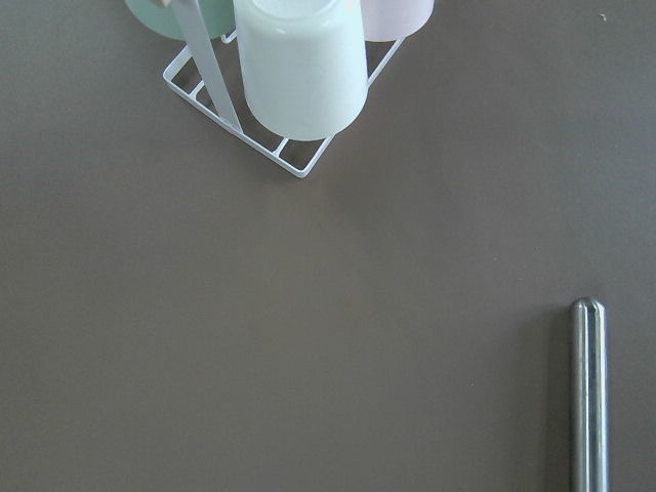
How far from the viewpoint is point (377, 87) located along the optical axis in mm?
381

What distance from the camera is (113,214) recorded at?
359 millimetres

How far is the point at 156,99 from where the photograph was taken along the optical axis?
1.223ft

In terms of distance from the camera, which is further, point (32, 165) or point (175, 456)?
point (32, 165)

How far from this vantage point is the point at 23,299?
347mm

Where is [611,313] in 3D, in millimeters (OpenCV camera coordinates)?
(215, 49, 361)

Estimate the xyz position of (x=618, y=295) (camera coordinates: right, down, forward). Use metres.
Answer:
(0.221, 0.036, 0.363)

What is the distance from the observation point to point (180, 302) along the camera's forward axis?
35.1 cm

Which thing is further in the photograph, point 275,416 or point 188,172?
point 188,172

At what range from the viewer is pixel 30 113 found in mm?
368

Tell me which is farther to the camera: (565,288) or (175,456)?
(565,288)

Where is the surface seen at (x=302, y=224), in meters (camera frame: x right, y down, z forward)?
(-0.020, -0.018, 0.362)

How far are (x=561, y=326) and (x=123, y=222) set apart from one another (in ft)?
1.108

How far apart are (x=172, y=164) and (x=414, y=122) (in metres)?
0.191

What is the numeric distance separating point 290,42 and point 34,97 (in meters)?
0.262

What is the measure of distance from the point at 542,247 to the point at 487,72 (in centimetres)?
14.8

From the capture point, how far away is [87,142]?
1.201 ft

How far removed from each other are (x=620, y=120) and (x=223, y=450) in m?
0.399

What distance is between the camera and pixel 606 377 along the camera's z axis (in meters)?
0.337

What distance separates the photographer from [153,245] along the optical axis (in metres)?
0.356

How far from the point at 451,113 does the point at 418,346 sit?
18.5 cm
